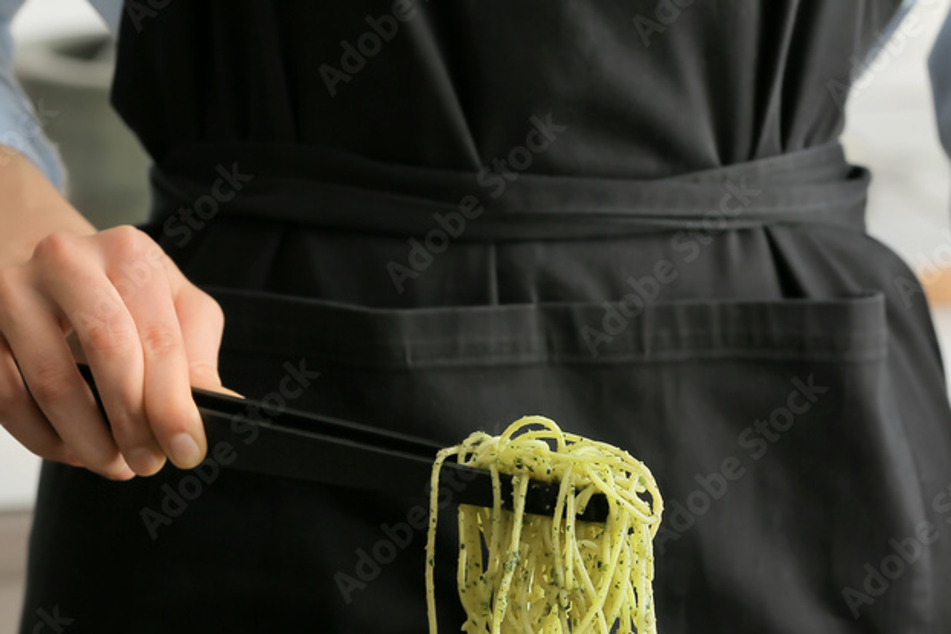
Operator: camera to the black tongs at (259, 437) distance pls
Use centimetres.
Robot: 87.6 cm.
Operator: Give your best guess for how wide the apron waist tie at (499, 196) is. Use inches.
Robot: 1.3 in.
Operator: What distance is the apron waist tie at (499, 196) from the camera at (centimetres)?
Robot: 103.9 cm.
